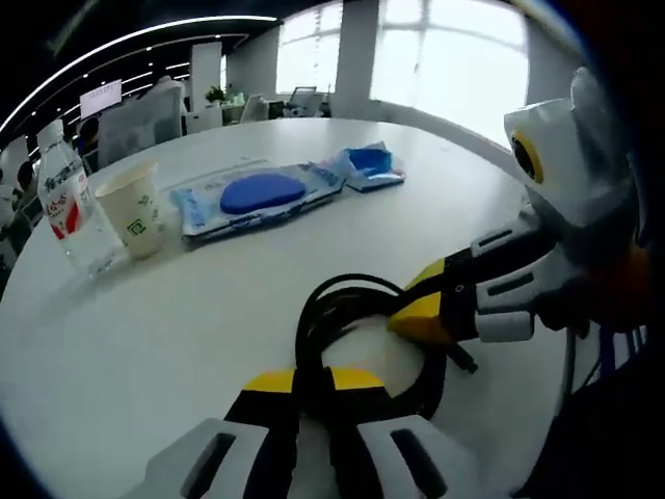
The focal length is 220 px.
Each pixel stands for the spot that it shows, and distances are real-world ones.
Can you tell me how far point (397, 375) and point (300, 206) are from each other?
0.20m

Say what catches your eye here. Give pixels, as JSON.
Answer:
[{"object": "coiled black cable", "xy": [348, 312]}]

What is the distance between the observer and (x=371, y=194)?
28.2 centimetres

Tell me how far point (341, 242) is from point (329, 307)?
0.257ft

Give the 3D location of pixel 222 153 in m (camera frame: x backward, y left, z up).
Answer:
(-0.411, 0.226, 0.244)

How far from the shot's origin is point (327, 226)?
0.753 ft

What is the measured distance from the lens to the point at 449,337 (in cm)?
11.0

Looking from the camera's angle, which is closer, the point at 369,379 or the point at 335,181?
the point at 369,379

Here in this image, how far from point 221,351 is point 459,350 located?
171mm

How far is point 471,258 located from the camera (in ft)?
0.43

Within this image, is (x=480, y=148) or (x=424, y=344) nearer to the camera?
(x=424, y=344)

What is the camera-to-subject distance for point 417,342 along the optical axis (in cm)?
14.4

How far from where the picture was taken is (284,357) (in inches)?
5.31

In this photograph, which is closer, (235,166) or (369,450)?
(369,450)

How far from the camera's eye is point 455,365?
5.09 inches

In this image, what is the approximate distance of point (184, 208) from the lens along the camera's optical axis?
0.22m

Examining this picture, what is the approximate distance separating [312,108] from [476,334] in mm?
2651

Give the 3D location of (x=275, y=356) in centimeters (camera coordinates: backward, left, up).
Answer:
(-13.5, 3.2, -6.1)
